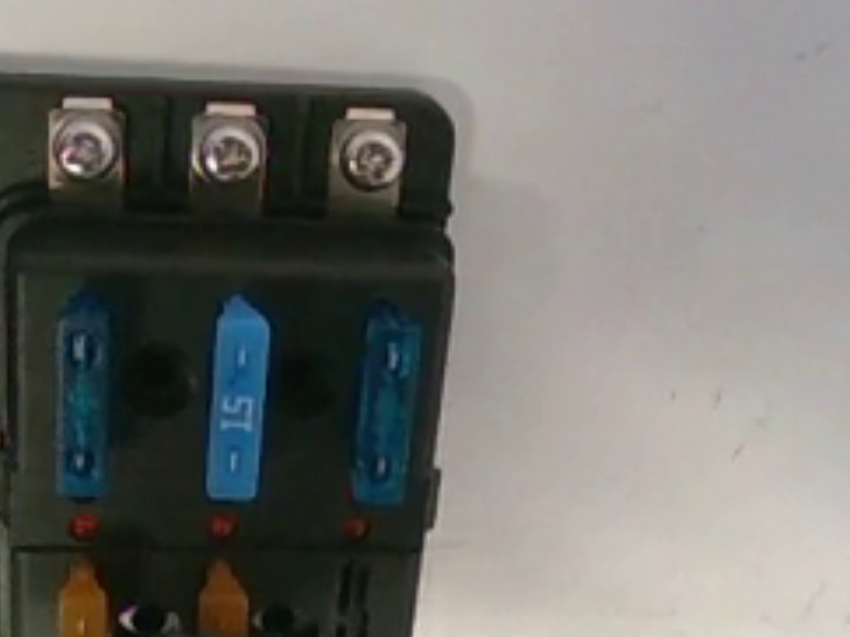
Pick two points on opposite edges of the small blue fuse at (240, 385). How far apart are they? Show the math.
Physical span ≈ 2.1 cm
Edges: (233, 503), (245, 303)
Span in pixels = √((245 - 233)² + (503 - 303)²) = 200 px
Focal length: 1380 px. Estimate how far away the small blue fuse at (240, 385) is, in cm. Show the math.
Depth = focal length · physical span / span in pixels = 1380 · 2.1 / 200 = 14.5 cm
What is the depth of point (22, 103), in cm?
14.2
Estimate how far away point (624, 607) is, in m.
0.180
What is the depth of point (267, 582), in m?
0.151
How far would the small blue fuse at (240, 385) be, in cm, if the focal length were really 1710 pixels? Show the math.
Depth = focal length · physical span / span in pixels = 1710 · 2.1 / 200 = 18.0 cm
